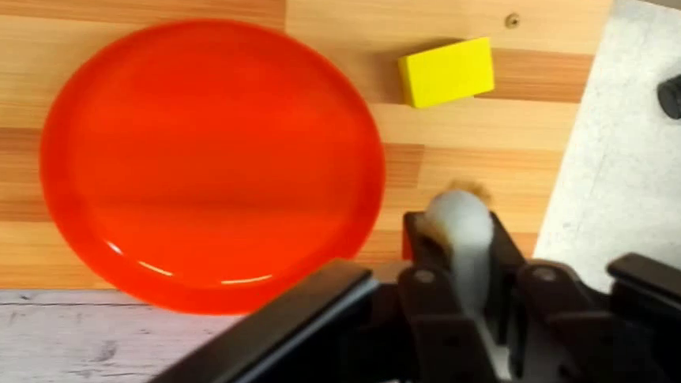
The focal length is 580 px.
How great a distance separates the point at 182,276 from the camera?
35.9 centimetres

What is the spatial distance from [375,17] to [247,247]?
0.512 feet

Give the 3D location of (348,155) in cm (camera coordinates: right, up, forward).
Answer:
(0.4, 2.0, 32.6)

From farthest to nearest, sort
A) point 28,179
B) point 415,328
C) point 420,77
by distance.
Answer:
point 28,179 → point 420,77 → point 415,328

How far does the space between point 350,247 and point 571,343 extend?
0.253 meters

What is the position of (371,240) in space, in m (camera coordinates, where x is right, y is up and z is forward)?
(0.020, -0.031, 0.361)

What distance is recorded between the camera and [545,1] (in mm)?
296

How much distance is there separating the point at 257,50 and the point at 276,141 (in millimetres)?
54

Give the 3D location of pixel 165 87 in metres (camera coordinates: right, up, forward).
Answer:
(-0.090, 0.054, 0.303)

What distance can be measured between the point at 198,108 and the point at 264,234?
8.7 centimetres

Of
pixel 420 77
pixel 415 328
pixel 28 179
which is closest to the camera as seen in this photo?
pixel 415 328

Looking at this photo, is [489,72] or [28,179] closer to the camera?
[489,72]

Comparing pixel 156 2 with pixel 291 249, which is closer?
pixel 156 2

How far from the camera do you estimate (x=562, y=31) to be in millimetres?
305

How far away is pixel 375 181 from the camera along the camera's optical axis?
1.069 ft

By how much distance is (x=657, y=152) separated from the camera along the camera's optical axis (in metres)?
1.010

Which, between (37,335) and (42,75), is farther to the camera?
(37,335)

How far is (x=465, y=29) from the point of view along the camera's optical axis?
0.983 ft

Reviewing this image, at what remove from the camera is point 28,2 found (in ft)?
0.910

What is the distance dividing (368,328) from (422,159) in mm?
226

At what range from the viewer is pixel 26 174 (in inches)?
12.70

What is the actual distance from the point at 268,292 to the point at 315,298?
248mm

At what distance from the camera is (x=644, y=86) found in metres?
0.946
